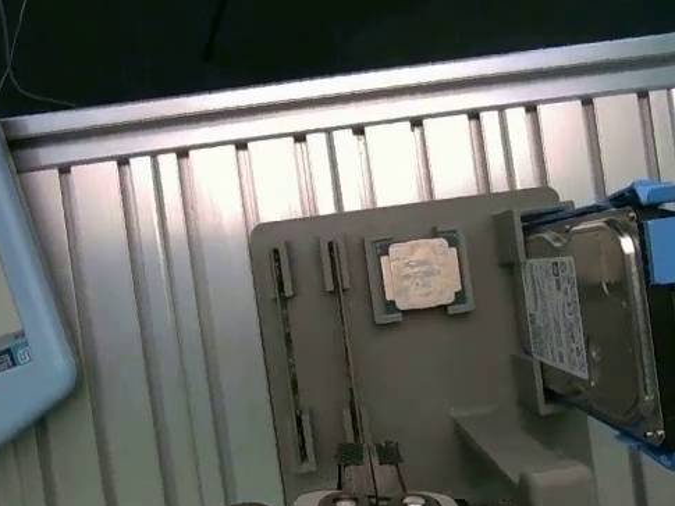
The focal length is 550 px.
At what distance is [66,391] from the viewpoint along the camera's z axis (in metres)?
0.33

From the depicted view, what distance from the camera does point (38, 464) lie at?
1.183 ft

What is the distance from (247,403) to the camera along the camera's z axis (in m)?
0.36

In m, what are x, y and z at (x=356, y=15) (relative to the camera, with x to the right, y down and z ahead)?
(0.043, -0.515, 1.204)

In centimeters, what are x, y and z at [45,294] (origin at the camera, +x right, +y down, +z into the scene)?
(-18.0, 2.5, 33.6)

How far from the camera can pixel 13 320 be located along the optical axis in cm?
33.1

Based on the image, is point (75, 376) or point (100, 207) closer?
point (75, 376)

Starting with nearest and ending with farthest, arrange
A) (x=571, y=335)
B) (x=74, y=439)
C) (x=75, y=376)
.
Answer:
(x=571, y=335) < (x=75, y=376) < (x=74, y=439)

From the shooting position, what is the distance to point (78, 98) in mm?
1203

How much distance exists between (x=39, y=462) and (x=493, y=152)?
1.218ft

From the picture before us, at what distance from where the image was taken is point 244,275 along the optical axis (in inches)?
14.52

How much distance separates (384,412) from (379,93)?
21.5cm

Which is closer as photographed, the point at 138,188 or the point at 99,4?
the point at 138,188

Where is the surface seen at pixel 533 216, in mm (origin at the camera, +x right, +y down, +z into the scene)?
(118, -22, 330)

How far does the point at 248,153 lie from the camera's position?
1.237ft

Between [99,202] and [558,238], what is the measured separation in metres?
0.29

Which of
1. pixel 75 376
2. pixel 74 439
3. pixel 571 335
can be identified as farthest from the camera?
pixel 74 439

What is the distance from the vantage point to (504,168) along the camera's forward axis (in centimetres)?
37.5

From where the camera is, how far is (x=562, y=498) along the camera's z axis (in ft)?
0.73

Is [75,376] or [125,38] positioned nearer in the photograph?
[75,376]

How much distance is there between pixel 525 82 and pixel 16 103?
1198 mm

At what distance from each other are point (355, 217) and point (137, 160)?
0.500 ft

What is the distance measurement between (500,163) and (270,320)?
0.618 ft
